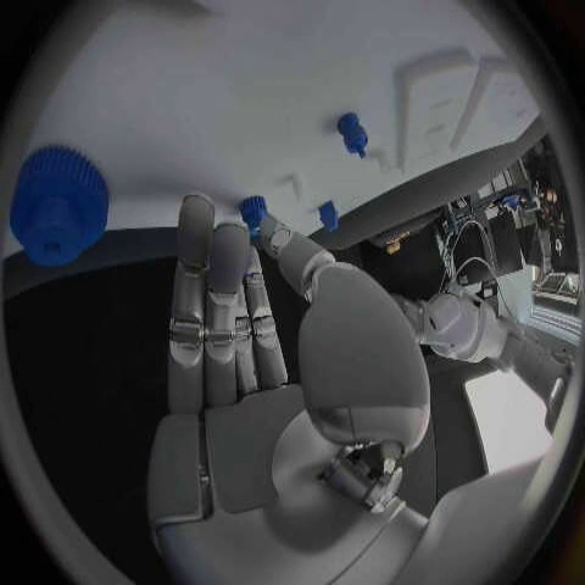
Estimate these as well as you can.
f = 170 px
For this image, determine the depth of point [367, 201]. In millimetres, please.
209

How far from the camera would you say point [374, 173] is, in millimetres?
139

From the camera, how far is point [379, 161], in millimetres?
112

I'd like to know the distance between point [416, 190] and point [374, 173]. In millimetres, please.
164

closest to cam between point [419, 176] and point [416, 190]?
point [419, 176]

